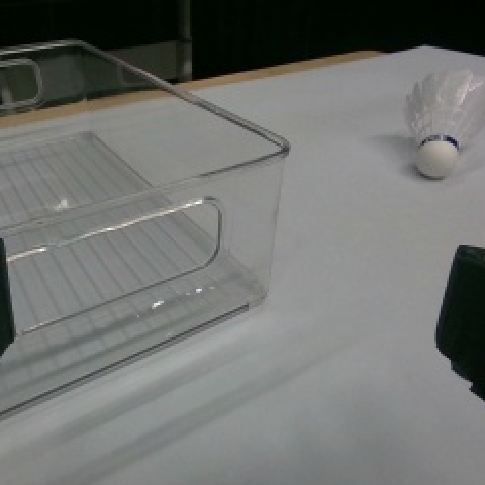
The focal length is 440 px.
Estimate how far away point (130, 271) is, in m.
0.229
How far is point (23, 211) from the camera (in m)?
0.280
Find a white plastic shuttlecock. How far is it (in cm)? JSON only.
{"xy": [449, 106], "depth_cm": 31.1}
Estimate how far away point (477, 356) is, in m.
0.078
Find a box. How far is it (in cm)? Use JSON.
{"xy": [31, 146], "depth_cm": 36.0}
